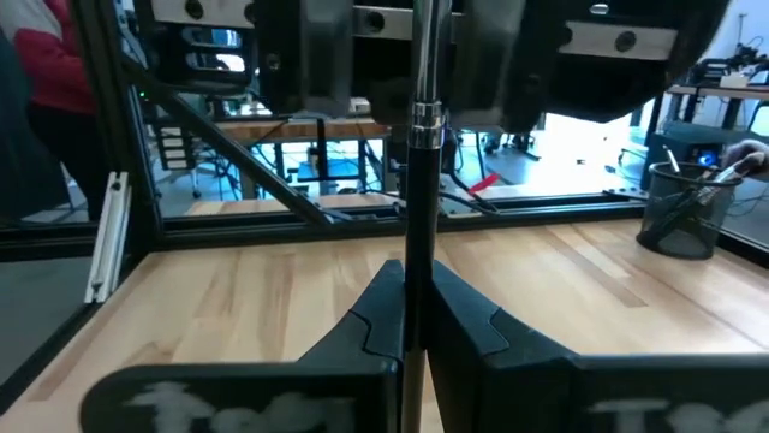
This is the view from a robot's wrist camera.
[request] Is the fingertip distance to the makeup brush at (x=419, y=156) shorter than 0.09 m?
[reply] yes
